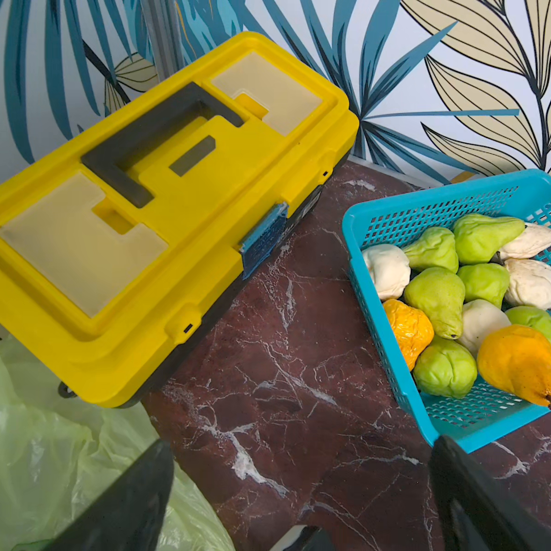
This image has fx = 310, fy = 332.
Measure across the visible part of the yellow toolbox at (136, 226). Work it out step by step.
True size ≈ 33.7 cm
Opposite edges: (15, 337), (310, 69)
Size in the image = √((310 - 15)² + (337 - 69)²) = 399 px
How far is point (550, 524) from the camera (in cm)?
37.4
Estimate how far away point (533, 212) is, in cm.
47.3
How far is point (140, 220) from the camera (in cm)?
23.3
